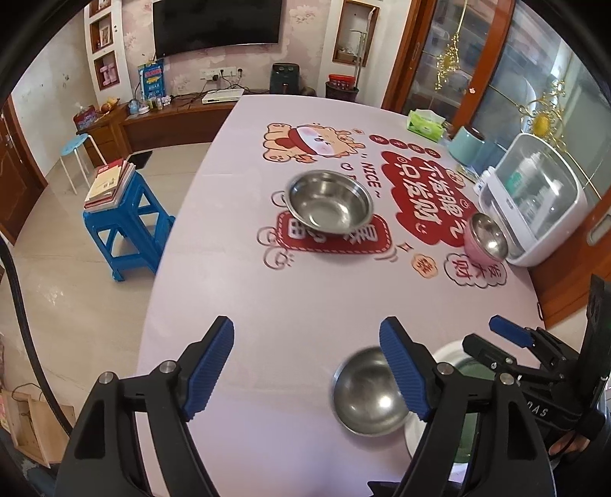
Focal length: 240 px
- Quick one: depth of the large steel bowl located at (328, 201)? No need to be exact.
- I'd say 0.44 meters.
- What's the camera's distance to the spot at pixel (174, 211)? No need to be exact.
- It's 1.34 meters away.
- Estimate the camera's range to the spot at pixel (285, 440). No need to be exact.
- Depth: 0.23 meters.
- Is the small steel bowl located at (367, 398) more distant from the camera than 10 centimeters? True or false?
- True.
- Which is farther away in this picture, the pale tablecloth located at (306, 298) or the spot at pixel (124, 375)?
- I'd go with the spot at pixel (124, 375).
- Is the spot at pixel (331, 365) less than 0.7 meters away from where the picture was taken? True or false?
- True.
